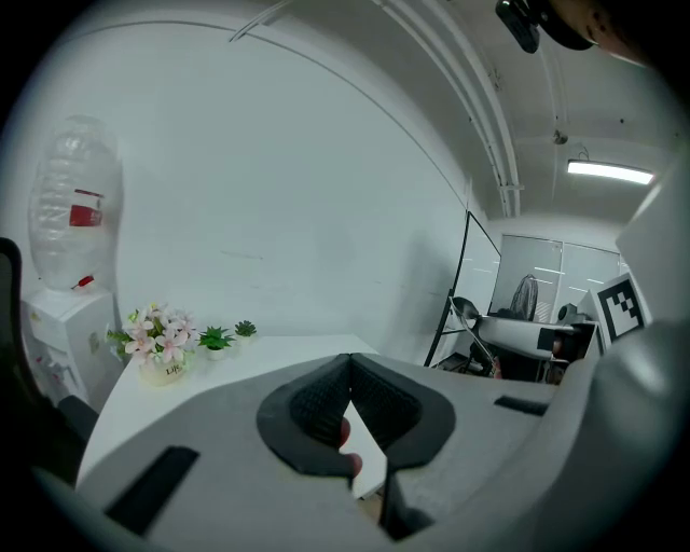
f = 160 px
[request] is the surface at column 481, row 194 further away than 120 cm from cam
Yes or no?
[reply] Yes
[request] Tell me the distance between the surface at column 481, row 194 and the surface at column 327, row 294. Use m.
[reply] ~2.985 m
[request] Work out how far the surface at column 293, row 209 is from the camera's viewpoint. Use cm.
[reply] It's 64.5 cm away.
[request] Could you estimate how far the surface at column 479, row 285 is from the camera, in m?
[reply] 1.260 m.
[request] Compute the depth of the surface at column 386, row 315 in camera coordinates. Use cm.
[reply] Roughly 110.8 cm.
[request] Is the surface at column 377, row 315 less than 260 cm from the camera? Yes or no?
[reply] Yes
